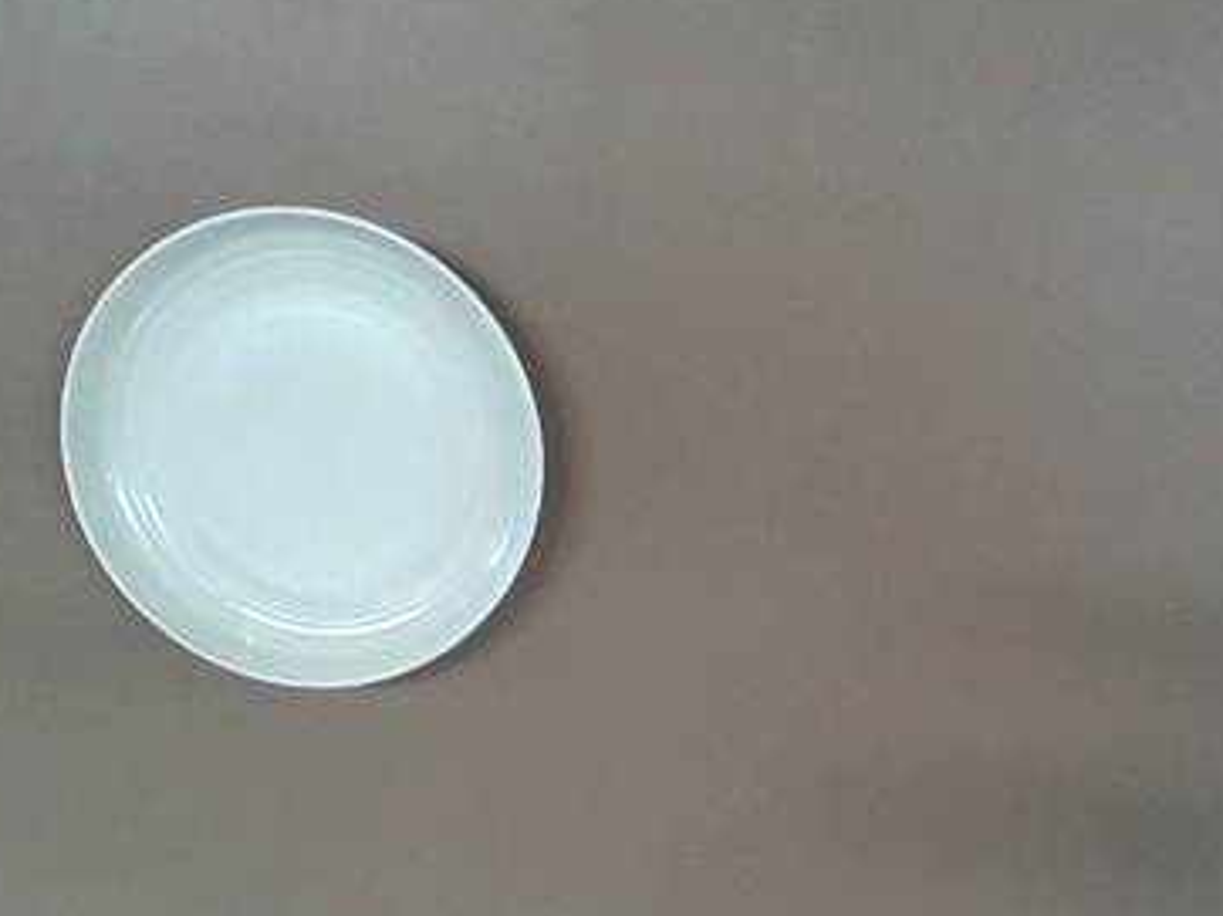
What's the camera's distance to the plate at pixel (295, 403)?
Approximately 21.5 inches.

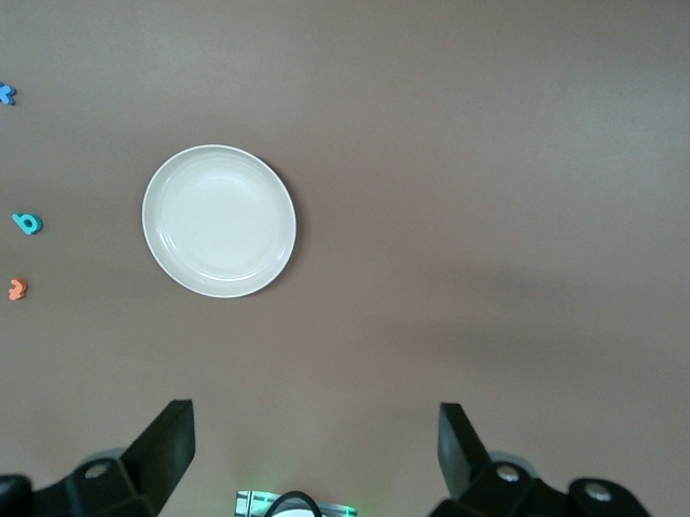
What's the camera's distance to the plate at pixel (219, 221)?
Approximately 21.7 inches.

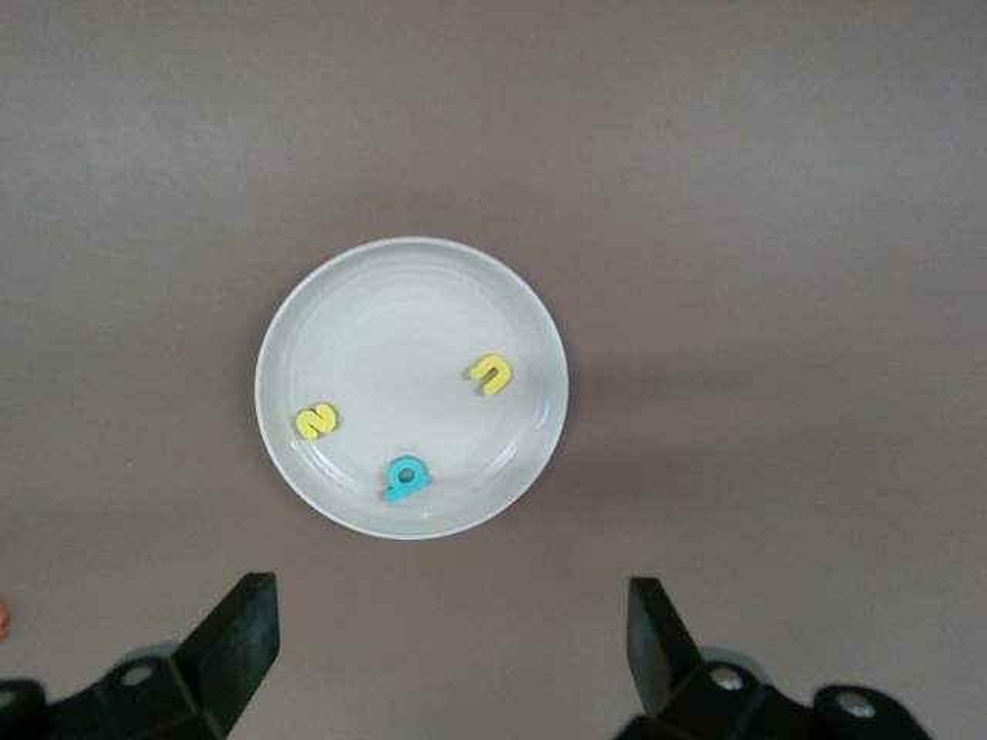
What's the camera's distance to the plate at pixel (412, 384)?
Approximately 15.7 inches.

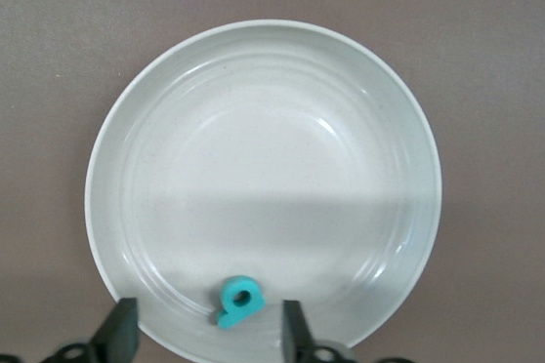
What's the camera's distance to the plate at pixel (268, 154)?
Approximately 8.8 inches.

